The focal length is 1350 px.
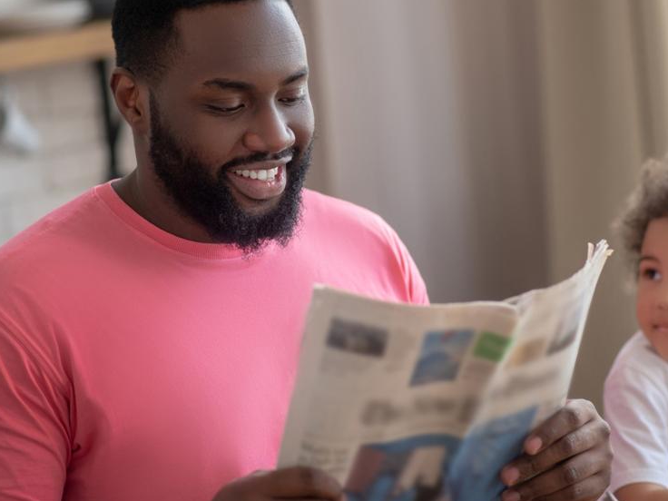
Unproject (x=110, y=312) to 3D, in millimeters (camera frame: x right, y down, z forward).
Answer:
(-232, 64, 1399)

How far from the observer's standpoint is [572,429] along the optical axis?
128 cm

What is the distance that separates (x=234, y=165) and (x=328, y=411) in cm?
44

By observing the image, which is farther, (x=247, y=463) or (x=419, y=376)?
(x=247, y=463)

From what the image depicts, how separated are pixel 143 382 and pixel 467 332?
44 cm

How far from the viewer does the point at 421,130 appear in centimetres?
275

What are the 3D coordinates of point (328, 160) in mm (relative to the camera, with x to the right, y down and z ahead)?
(-12, -189, 2823)

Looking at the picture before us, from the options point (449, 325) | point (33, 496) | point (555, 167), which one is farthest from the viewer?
point (555, 167)

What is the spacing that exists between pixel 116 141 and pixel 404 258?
149cm

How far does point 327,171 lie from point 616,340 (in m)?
0.74

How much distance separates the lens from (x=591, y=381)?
252cm

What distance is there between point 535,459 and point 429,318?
283 millimetres

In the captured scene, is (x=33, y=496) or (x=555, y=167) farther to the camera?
(x=555, y=167)

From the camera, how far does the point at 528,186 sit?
2.75m

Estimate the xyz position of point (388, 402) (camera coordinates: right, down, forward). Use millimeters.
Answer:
(44, 121, 1073)

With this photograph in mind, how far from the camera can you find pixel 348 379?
105 centimetres

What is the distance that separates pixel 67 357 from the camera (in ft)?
4.45

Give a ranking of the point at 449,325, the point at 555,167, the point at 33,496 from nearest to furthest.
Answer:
the point at 449,325
the point at 33,496
the point at 555,167

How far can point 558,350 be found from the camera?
1.16 meters

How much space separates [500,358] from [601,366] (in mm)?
1447

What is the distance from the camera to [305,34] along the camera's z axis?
9.14 ft

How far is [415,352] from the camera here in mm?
1057
